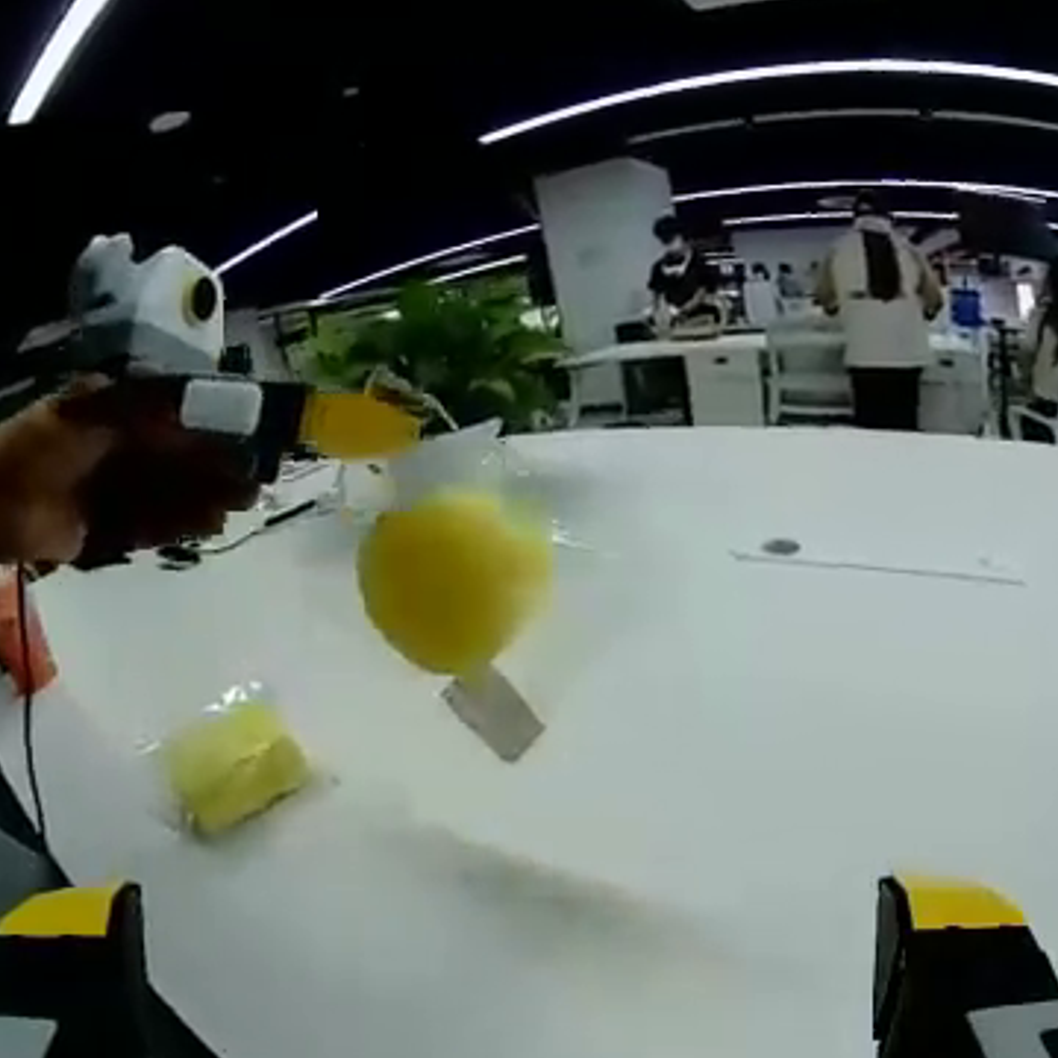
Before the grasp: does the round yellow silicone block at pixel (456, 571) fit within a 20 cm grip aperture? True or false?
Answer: True
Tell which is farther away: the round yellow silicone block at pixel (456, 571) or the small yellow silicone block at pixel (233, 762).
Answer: Looks like the small yellow silicone block.
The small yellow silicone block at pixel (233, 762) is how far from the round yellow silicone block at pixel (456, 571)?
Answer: 0.231 m or so.
